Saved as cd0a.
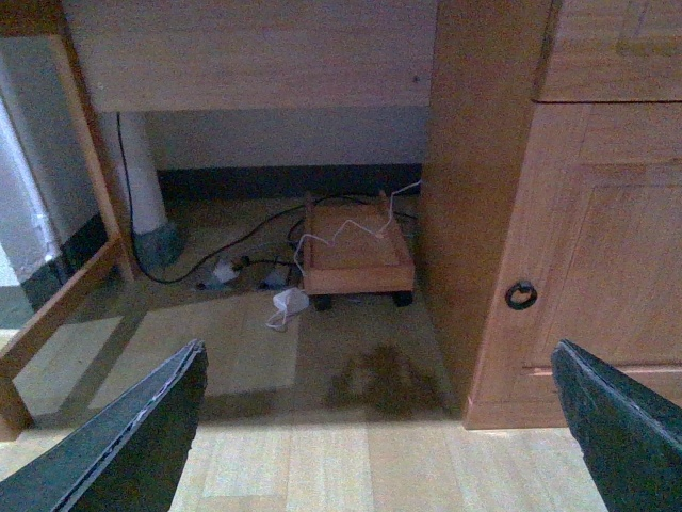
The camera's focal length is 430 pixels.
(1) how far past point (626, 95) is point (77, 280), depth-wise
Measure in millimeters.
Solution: approximately 454 mm
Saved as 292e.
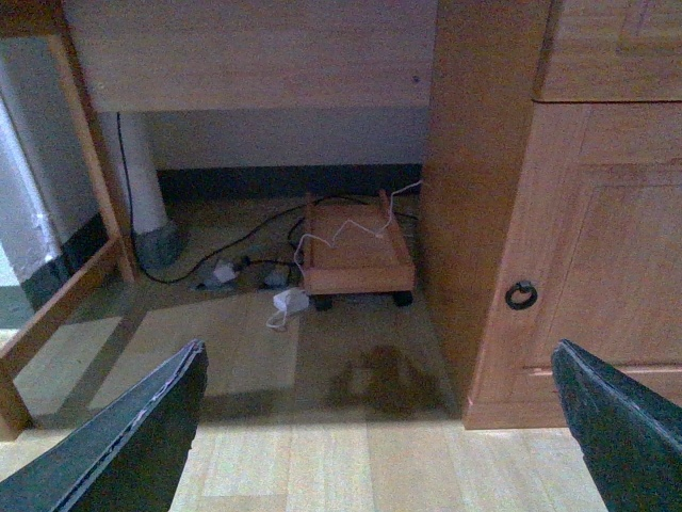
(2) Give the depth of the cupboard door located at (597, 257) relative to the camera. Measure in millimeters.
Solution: approximately 537 mm
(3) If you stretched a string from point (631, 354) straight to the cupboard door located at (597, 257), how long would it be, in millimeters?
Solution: approximately 189 mm
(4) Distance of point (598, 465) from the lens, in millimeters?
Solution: approximately 85 mm
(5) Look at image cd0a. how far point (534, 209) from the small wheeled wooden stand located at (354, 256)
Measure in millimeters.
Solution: approximately 625 mm
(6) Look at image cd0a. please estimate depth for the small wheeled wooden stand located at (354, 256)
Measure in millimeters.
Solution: approximately 1092 mm
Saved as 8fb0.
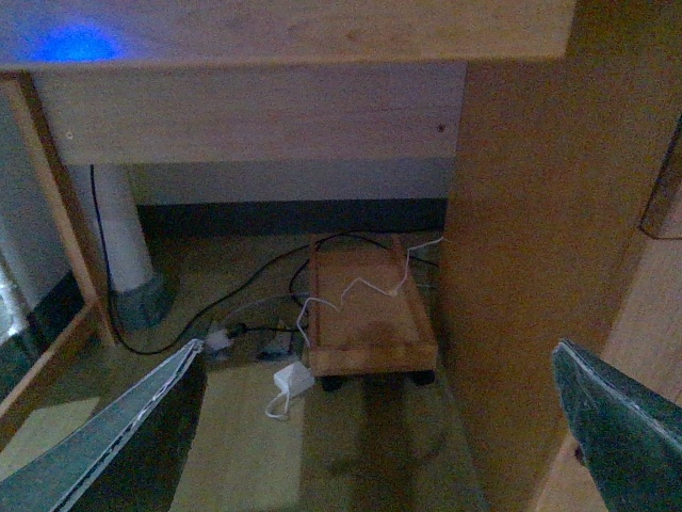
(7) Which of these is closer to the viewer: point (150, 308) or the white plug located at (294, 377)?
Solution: the white plug located at (294, 377)
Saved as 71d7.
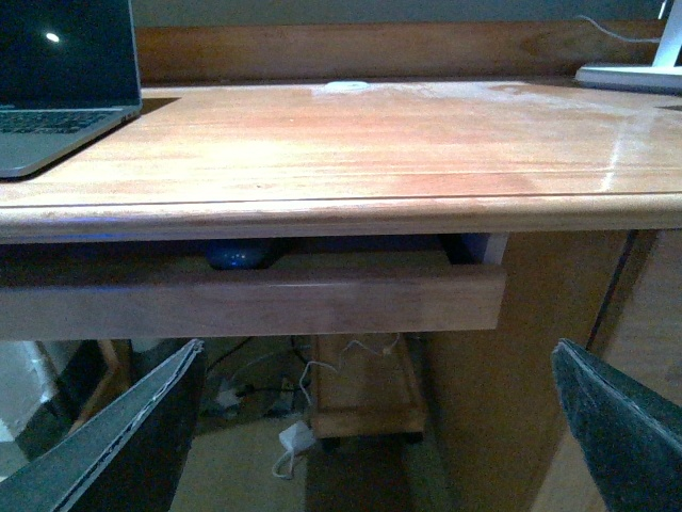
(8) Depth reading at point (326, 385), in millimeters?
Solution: approximately 1214 mm
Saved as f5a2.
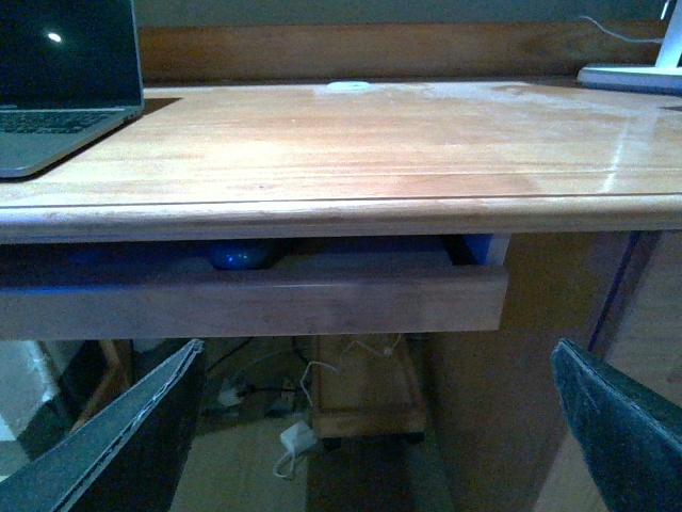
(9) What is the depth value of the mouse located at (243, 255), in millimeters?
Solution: approximately 301 mm
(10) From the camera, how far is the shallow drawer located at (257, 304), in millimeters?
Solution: approximately 308 mm
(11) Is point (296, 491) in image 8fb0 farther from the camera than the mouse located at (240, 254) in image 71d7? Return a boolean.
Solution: true
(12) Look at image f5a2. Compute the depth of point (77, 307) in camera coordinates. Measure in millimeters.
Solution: approximately 303 mm
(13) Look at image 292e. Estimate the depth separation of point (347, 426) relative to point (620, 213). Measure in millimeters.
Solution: approximately 206 mm
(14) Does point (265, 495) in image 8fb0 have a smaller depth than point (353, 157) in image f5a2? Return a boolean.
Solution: false
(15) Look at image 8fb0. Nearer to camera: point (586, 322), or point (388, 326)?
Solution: point (586, 322)
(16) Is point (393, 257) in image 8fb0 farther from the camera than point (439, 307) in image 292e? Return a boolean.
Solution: true
